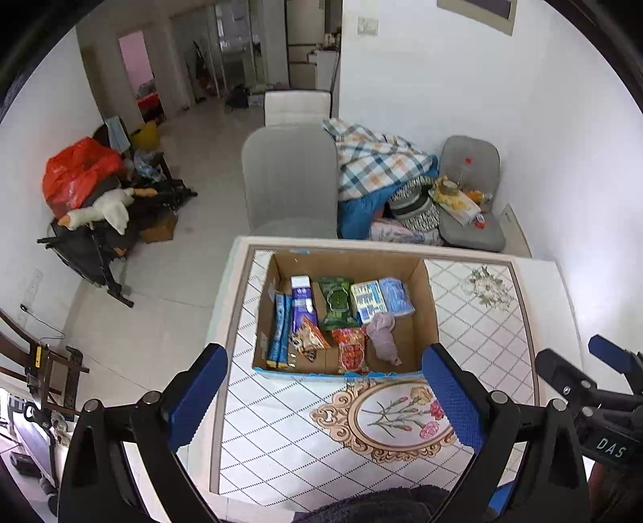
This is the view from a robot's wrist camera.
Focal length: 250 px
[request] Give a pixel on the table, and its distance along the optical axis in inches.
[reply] (281, 435), 16.6 in
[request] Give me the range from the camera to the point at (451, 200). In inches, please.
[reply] 43.3
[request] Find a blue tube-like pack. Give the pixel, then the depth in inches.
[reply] (280, 330), 20.0 in
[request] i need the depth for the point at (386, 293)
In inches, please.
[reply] 21.1
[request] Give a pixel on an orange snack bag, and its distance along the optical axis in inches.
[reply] (309, 340), 18.1 in
